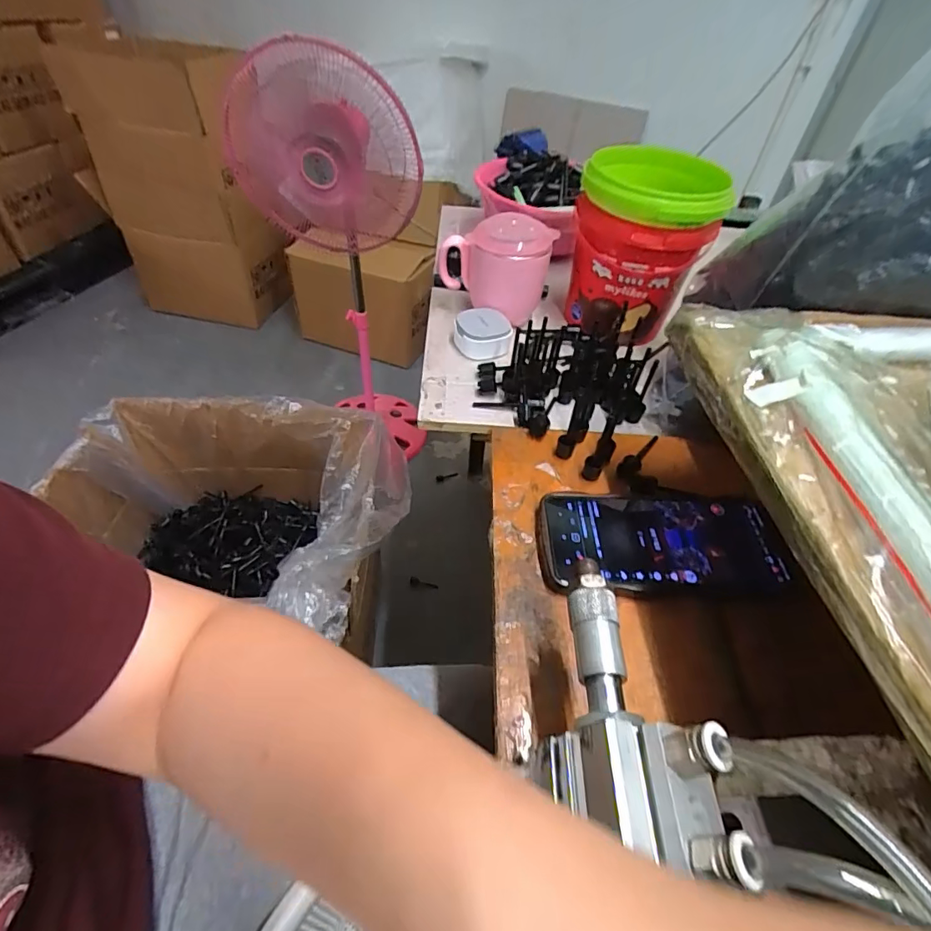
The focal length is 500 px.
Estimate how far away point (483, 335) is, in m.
0.489
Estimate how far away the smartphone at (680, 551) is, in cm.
35.0
